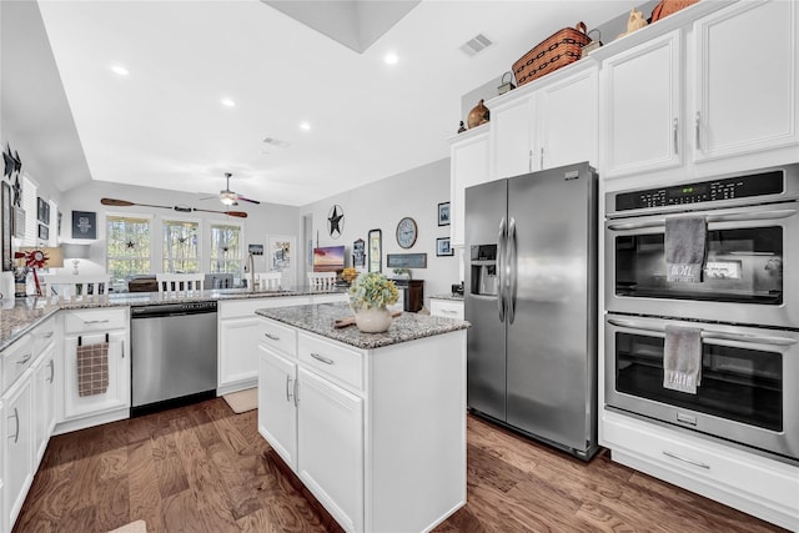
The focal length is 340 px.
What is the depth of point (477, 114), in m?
3.033
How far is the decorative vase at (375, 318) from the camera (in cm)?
151.0
